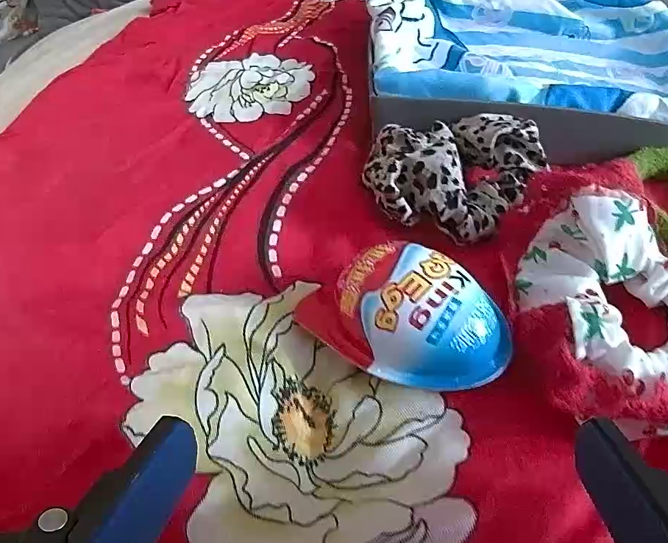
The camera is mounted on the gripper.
### distance from camera to the spot at (602, 48)?
a) 7.8 in b) 13.0 in
b

### Estimate how far from the lens the spot at (297, 142) is.
a) 6.1 in b) 2.4 in c) 9.7 in d) 3.8 in
c

### Find the distance between the spot at (297, 142) and the spot at (364, 254).
a) 2.5 in b) 1.4 in c) 4.6 in
c

### Who's farther from the camera here, the spot at (627, 44) or the spot at (636, 429)?
a) the spot at (627, 44) b) the spot at (636, 429)
a

### Range to the spot at (364, 254)?
a) 6.1 in b) 9.4 in c) 4.0 in
a

### If you stretched a string from the spot at (636, 429) straight to the spot at (378, 528), how long would it be?
a) 3.5 in b) 5.0 in
a

### What distance is the spot at (430, 302) from the camera at?
a) 10.8 in b) 5.3 in c) 7.6 in
b

### How far does the spot at (378, 528) lie from the point of view of this shot?
a) 6.7 in b) 4.5 in
b

